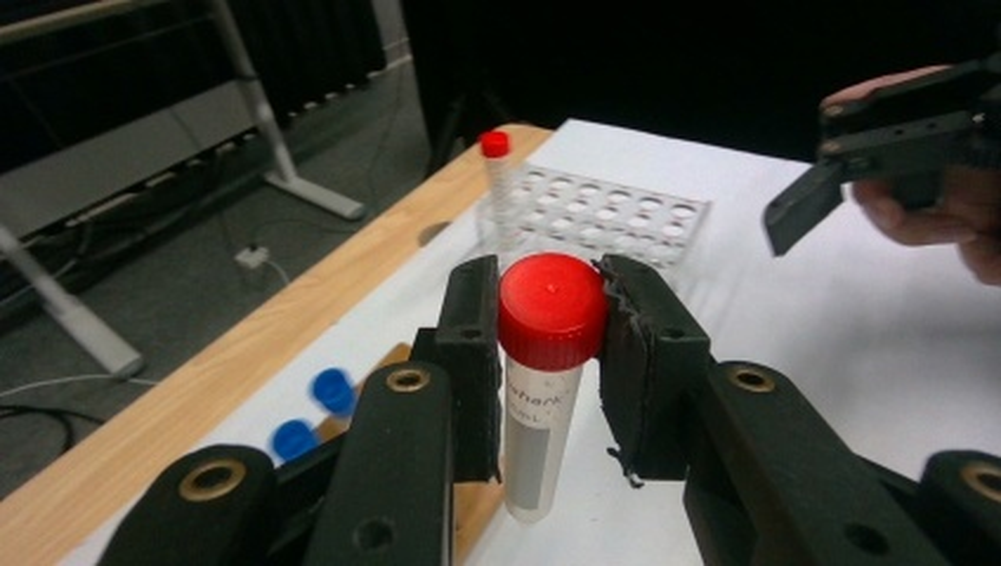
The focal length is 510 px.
Input: Is the red cap at pixel 553,305 small enough across to fit a 0.73 cm opening? Write 1 for yes and 0 for no.
Output: 0
Input: What's the distance to the red cap at pixel 553,305 from the camera position (centimeters)?
Output: 8.4 cm
